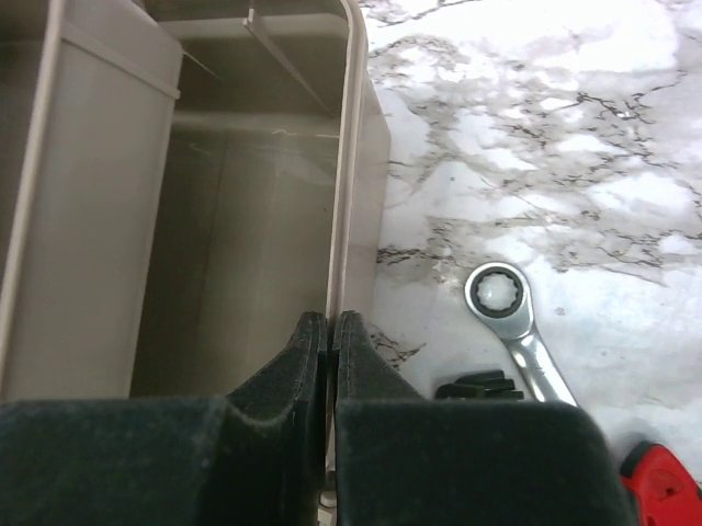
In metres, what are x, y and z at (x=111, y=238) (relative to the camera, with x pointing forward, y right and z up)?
(0.157, -0.089, 0.010)

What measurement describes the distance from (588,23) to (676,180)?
0.090 metres

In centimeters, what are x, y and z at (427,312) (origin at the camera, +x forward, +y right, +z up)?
(23.9, 4.1, -2.6)

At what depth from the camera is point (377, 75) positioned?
255 mm

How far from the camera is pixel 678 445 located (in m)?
0.196

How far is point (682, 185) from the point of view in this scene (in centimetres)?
20.0

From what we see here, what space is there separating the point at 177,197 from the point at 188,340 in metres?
0.094

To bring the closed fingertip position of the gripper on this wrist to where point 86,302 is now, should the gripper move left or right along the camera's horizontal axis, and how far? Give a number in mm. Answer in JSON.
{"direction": "left", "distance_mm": 89}

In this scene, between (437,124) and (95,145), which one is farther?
(437,124)

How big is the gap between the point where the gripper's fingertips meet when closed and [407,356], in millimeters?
104

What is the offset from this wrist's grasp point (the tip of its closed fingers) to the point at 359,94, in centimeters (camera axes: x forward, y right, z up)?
(-1.6, 0.8, 7.3)

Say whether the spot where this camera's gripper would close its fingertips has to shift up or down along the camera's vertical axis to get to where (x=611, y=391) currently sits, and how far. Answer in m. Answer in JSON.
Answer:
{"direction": "down", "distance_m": 0.042}

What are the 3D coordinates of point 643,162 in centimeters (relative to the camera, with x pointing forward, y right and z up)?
(20.6, 14.0, 5.0)

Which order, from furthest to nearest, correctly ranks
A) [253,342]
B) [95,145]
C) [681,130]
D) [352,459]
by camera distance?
[253,342], [681,130], [95,145], [352,459]

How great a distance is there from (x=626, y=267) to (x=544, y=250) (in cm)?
3.8

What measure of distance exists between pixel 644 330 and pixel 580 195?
0.234ft

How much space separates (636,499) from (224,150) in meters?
0.281

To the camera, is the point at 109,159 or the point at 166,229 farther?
the point at 166,229

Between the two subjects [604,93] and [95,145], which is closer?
[95,145]

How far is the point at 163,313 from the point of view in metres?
0.286

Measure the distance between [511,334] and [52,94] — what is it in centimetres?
21.1

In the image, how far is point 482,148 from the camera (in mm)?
232

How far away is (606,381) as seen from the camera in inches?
8.16

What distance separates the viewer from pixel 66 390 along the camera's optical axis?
0.490 feet

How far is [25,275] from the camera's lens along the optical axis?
13.2cm

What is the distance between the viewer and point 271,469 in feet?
0.168

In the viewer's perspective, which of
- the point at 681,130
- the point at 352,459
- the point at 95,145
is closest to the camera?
the point at 352,459
